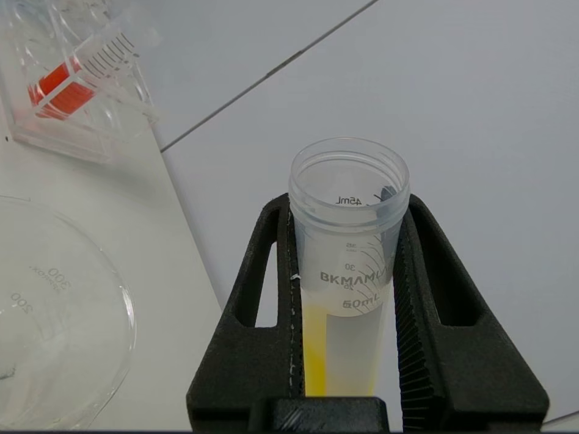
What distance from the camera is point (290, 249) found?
109 millimetres

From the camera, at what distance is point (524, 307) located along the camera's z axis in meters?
0.31

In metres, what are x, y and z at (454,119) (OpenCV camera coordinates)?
(0.146, -0.086, 0.345)

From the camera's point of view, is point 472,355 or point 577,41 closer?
point 472,355

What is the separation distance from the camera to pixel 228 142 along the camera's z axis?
0.43 m

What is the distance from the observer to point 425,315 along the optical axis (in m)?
0.08

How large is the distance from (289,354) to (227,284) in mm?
351

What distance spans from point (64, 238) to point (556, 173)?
343 mm

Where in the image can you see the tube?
(347, 253)

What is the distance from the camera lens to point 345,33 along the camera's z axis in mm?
391

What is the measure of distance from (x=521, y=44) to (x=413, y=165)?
0.13 meters

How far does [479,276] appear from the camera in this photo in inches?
12.86

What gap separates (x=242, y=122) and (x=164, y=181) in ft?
0.35

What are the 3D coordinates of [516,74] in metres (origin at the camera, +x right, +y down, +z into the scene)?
(0.193, -0.122, 0.328)

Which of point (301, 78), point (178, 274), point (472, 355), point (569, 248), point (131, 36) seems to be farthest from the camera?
point (301, 78)

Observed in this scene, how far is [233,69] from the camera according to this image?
441 mm

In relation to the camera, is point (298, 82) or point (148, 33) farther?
point (298, 82)

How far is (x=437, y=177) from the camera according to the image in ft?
1.14
